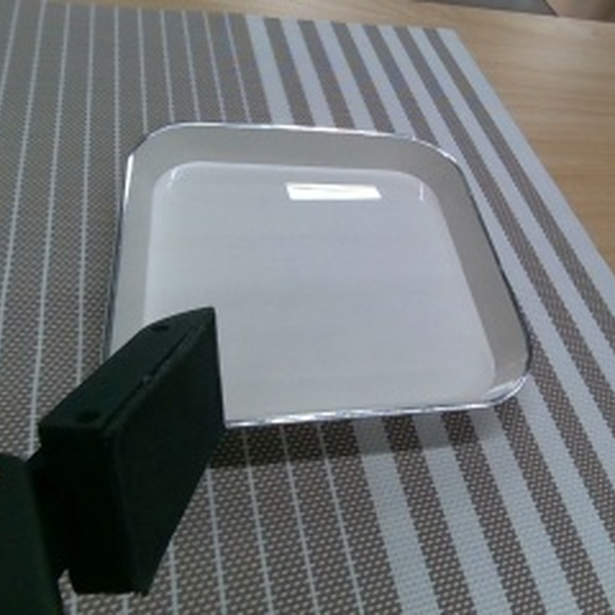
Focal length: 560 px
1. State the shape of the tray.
It is roughly square with rounded corners.
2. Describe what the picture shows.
An empty white tray with a shiny rim sits on a striped grey and white mat on a wooden surface, with a black gripper finger at the lower left.
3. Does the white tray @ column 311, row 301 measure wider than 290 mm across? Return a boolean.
false
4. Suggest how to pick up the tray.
Grip it firmly by the rim.
